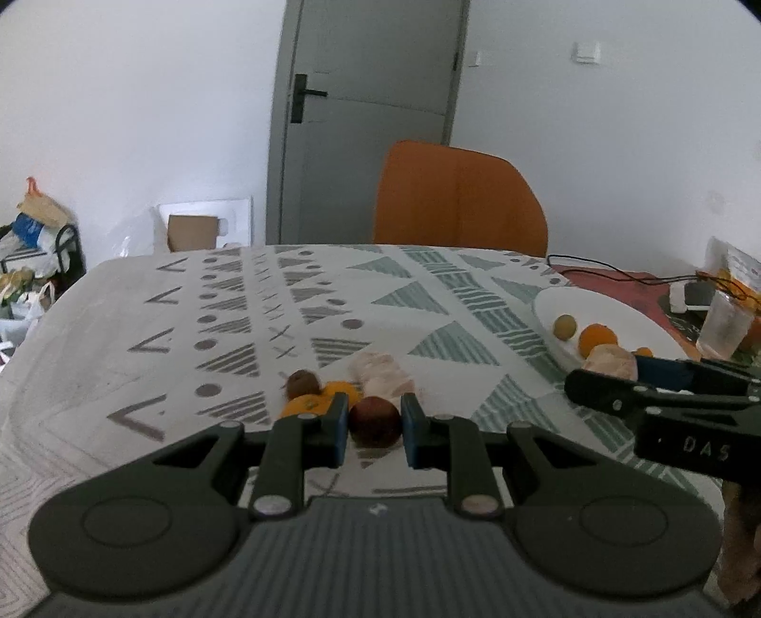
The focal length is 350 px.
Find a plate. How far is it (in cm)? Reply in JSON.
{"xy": [633, 323], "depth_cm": 35.0}
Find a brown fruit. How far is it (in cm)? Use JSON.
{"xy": [301, 383], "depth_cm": 22.4}
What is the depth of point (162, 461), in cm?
7.0
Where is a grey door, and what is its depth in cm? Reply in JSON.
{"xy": [371, 110], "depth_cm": 145.6}
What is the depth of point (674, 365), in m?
0.160
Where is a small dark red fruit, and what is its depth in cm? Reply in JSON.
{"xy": [375, 421], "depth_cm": 12.8}
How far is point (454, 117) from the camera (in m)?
1.565
